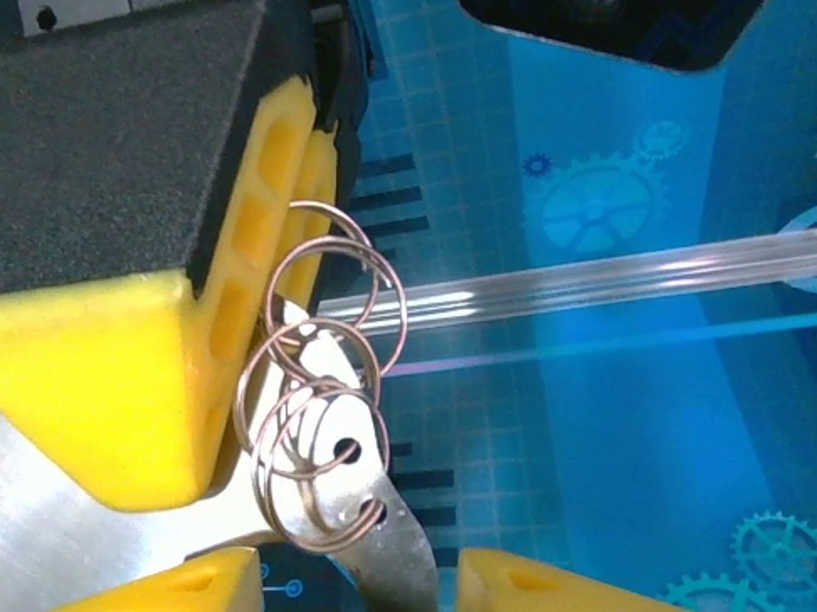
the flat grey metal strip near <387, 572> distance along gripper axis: 8 millimeters
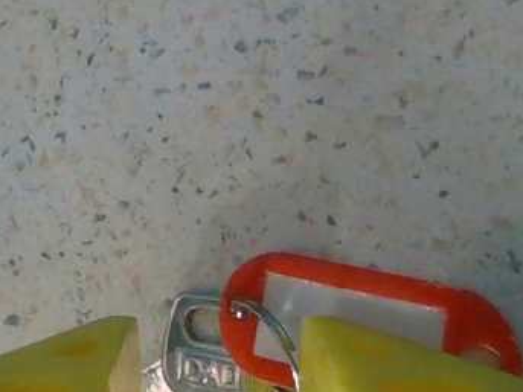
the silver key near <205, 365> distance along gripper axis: 12 millimeters
